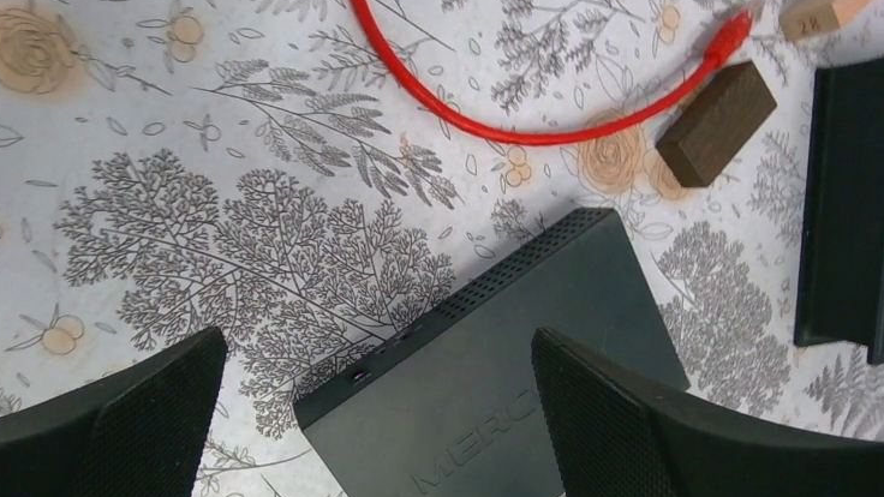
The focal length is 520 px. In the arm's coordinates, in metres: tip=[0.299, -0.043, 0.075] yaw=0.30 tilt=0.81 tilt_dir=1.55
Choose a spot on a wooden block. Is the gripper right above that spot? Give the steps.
Wooden block: pixel (702, 142)
Spot straight below the gripper: (331, 295)
Error right in the picture ≈ 0.174 m
Error up in the picture ≈ 0.066 m
Picture right, in the arm's axes = (cos(yaw), sin(yaw)) = (cos(0.30), sin(0.30)) = (0.955, 0.296)
Picture up, in the arm's axes = (-sin(yaw), cos(yaw)) = (-0.296, 0.955)
Move = error right × picture right + error up × picture up = 0.174 × (0.955, 0.296) + 0.066 × (-0.296, 0.955) = (0.147, 0.115) m
New position = tip + move = (0.299, -0.043) + (0.147, 0.115) = (0.446, 0.072) m
Distance to move = √(0.147² + 0.115²) = 0.187 m
Lined up (within 0.02 m)? 0.187 ≥ 0.02, so no
